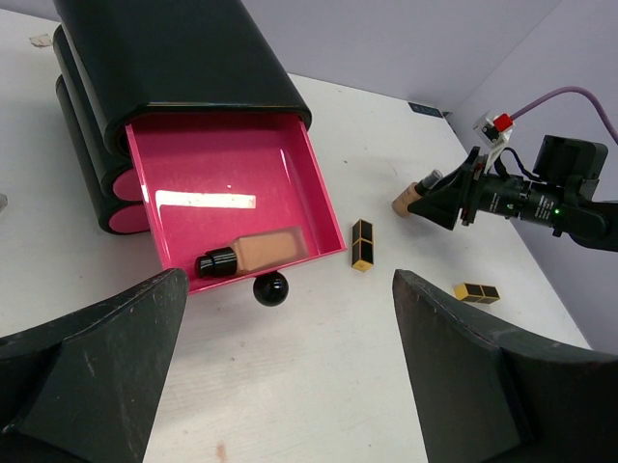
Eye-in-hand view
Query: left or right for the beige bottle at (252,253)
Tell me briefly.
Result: The beige bottle at (252,253) is positioned to the gripper's left.
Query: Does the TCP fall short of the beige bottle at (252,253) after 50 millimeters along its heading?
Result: Yes
